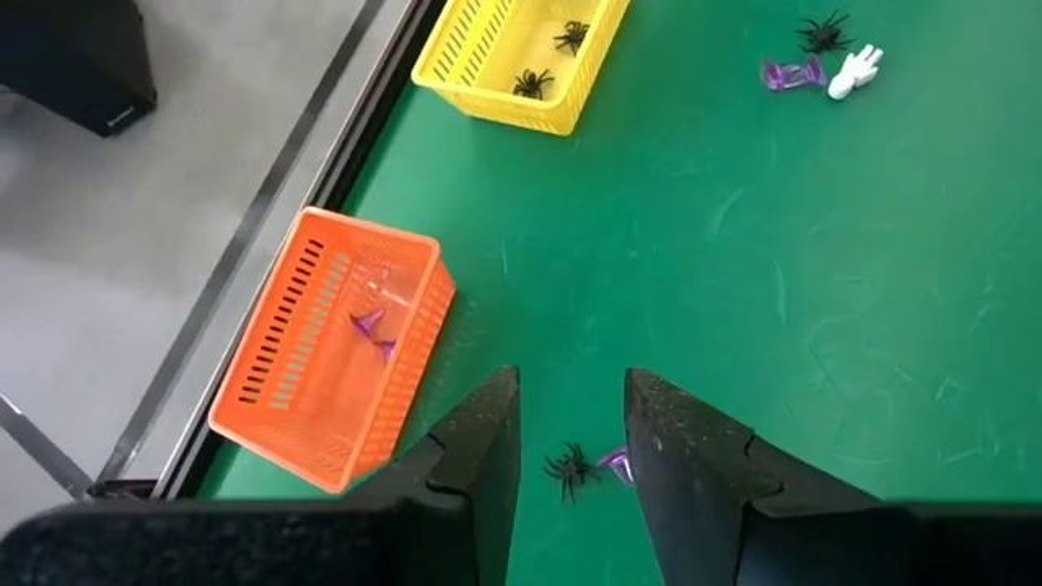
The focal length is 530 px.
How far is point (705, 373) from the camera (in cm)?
29.7
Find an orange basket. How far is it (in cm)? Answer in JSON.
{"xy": [319, 384], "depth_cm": 37.1}
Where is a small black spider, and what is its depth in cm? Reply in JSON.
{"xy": [529, 83], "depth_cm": 38.4}
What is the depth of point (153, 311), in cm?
167.3
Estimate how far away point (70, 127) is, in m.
2.08
